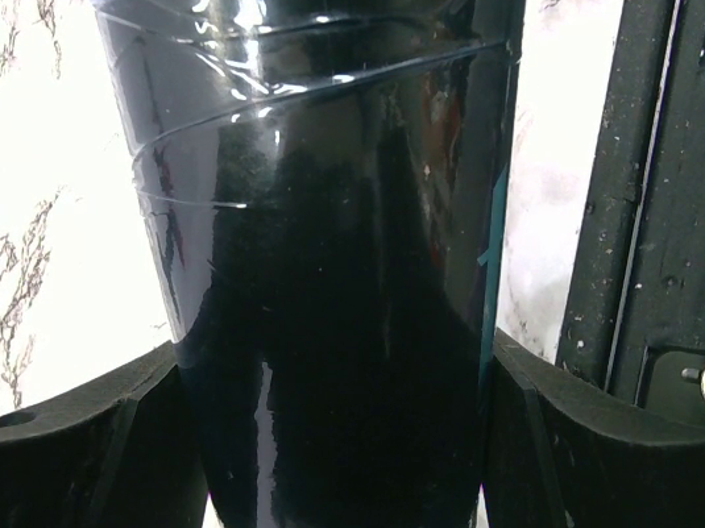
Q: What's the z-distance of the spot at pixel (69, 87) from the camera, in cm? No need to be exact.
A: 30cm
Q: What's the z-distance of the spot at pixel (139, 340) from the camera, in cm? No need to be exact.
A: 30cm
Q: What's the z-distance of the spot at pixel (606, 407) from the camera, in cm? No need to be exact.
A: 8cm
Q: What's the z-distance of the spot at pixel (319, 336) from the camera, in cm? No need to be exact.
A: 8cm
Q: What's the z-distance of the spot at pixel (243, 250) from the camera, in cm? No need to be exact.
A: 8cm
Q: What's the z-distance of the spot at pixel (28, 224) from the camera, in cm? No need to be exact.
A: 31cm
